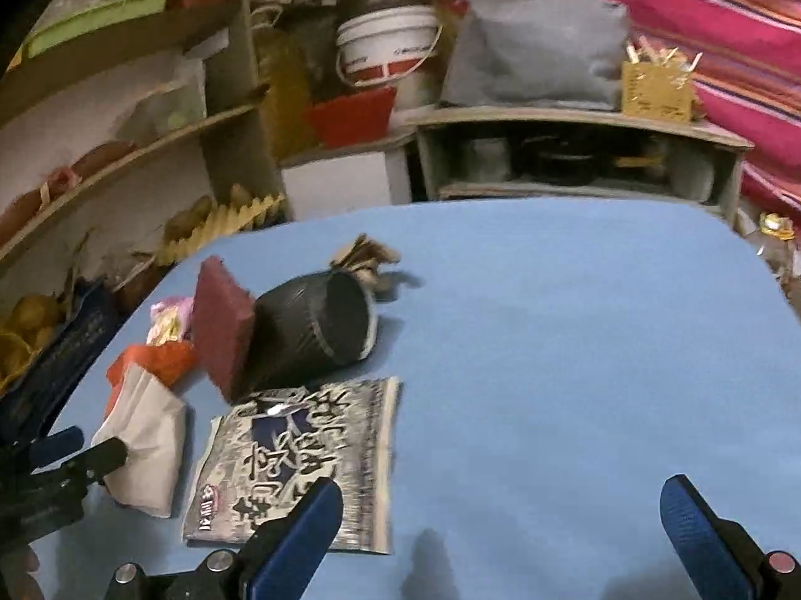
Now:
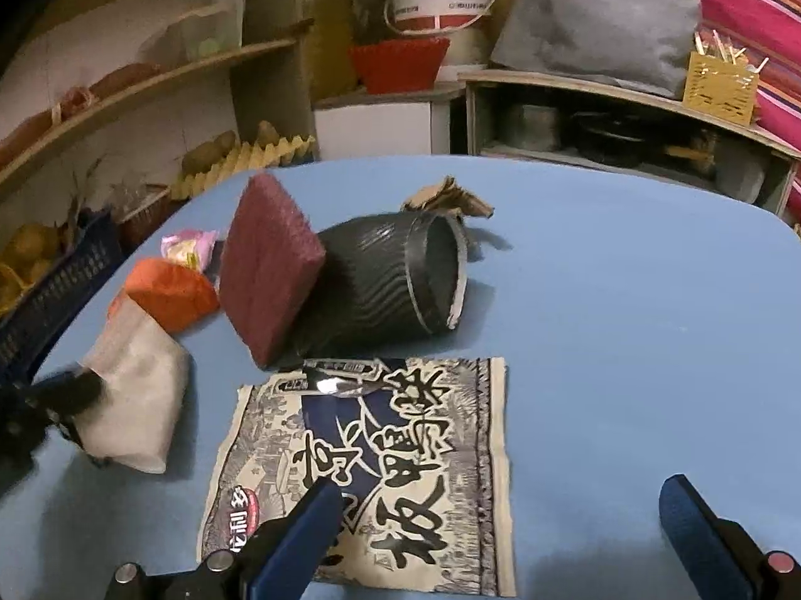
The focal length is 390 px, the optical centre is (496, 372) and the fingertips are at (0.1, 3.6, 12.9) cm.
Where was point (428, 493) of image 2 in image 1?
[326, 477]
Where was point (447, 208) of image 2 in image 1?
[363, 260]
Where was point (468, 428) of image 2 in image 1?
[360, 430]
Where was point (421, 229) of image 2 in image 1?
[322, 285]
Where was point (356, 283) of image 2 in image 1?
[283, 332]
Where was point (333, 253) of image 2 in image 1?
[264, 311]
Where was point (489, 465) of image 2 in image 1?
[374, 456]
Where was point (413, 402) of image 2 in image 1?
[323, 415]
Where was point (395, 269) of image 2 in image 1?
[305, 318]
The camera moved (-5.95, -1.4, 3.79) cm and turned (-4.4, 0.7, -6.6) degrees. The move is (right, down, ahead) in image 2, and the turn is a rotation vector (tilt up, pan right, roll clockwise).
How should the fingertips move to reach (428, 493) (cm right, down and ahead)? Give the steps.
In image 1: (326, 477)
Lens distortion: too large to triangulate
Depth by eye ≈ 12.1 cm
Right of the camera ≈ -2.2 cm
Down from the camera ≈ 3.9 cm
Offset = (right, down, depth) - fingertips = (-2.2, 3.9, 12.1) - (0.1, 3.6, 12.9) = (-2.3, 0.3, -0.8) cm
Between the fingers? maybe
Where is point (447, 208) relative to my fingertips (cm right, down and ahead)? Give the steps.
In image 1: (363, 260)
Lens distortion: too large to triangulate
Depth by eye ≈ 21.5 cm
Right of the camera ≈ -2.9 cm
Down from the camera ≈ -9.7 cm
Offset = (right, down, depth) - fingertips = (-2.9, -9.7, 21.5) - (0.1, 3.6, 12.9) = (-3.0, -13.3, 8.6) cm
Between the fingers? no
